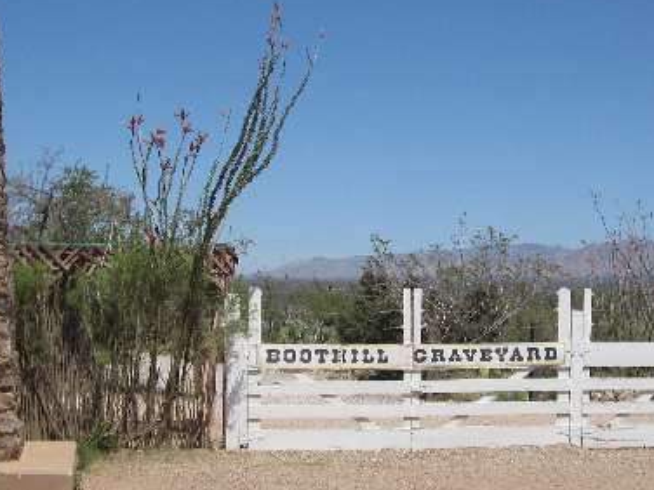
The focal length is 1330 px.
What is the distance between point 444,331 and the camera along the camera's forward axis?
1988 centimetres

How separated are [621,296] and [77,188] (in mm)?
15208

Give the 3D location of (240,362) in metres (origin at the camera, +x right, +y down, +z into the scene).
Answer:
(-0.78, 1.06, 12.09)

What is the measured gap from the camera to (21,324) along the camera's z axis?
11894 millimetres

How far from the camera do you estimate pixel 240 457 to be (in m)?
11.9

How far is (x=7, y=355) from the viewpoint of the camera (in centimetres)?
1030

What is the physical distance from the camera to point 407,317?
12.4 metres

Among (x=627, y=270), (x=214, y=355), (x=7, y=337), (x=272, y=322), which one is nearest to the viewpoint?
(x=7, y=337)

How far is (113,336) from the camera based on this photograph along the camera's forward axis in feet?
39.7

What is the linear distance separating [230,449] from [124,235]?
7.72 ft

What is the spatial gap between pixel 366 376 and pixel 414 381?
7302 mm

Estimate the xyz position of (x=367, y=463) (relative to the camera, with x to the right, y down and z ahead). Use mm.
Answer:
(361, 1924, 11758)

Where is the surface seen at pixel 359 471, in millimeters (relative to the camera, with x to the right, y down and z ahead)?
(274, 1928, 11330)

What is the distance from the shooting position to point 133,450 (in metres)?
12.1

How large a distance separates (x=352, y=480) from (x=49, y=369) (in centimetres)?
292

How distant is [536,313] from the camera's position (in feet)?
67.4

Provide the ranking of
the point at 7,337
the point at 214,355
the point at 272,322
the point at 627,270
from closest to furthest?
1. the point at 7,337
2. the point at 214,355
3. the point at 627,270
4. the point at 272,322

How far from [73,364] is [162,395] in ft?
2.84

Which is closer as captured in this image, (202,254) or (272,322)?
(202,254)

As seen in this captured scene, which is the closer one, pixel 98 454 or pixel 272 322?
pixel 98 454

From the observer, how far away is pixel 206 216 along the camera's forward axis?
1240 centimetres

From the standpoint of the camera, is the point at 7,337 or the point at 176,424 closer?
the point at 7,337

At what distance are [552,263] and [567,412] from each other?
373 inches
